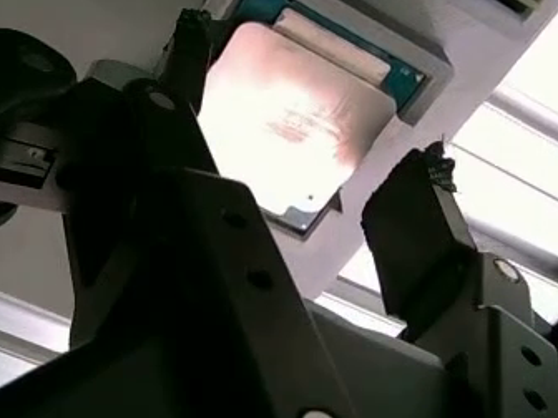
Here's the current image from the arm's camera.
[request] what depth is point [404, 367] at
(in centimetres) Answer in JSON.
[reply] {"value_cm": 9.0}
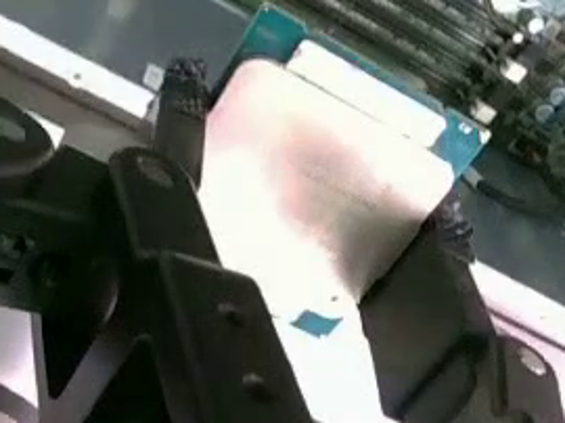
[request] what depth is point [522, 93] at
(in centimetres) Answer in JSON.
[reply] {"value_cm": 35.7}
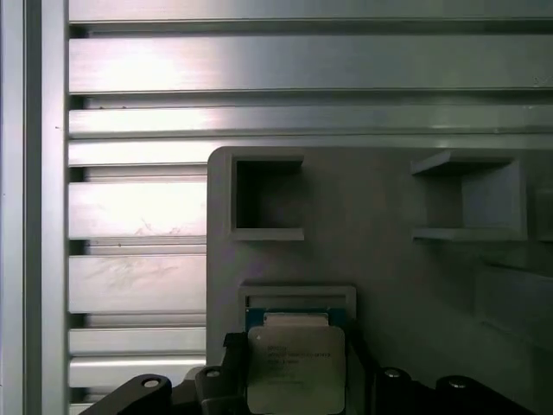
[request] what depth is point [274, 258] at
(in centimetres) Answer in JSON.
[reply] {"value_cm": 17.9}
